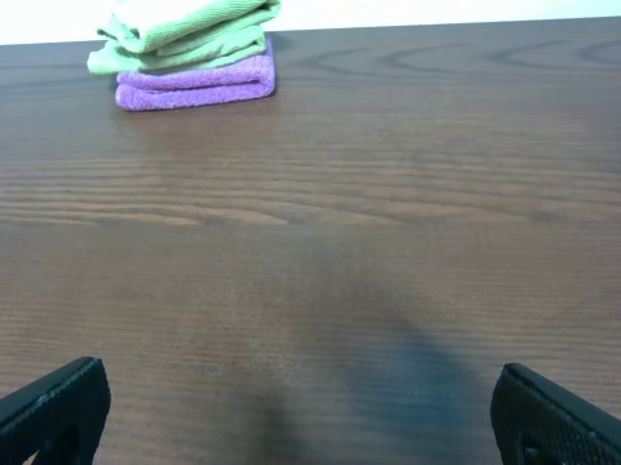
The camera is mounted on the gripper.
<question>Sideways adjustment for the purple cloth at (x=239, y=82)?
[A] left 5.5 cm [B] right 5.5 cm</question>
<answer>[A]</answer>
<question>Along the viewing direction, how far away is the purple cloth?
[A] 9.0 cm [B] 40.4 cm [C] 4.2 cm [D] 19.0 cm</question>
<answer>[B]</answer>
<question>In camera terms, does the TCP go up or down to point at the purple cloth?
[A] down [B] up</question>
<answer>[B]</answer>
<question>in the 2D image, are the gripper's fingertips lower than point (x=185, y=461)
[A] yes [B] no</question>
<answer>[B]</answer>
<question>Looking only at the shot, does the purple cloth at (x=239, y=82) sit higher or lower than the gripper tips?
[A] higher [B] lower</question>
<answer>[A]</answer>
